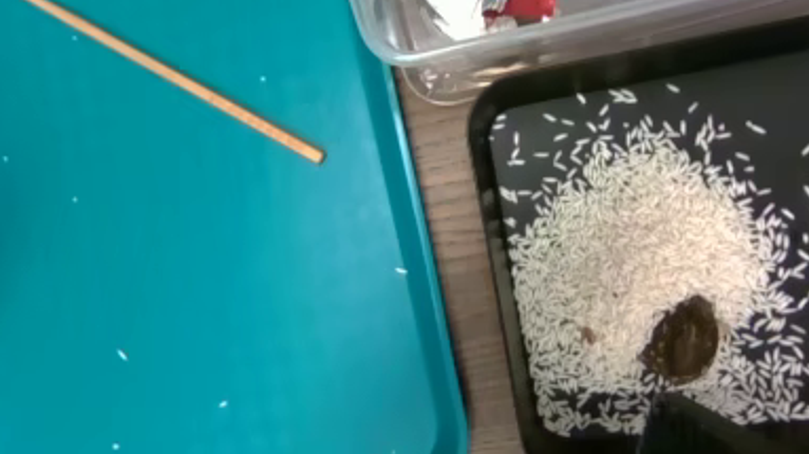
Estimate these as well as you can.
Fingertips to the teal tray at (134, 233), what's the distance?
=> Roughly 0.318 m.
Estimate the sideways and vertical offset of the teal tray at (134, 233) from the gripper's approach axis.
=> Left by 0.103 m, then down by 0.123 m.
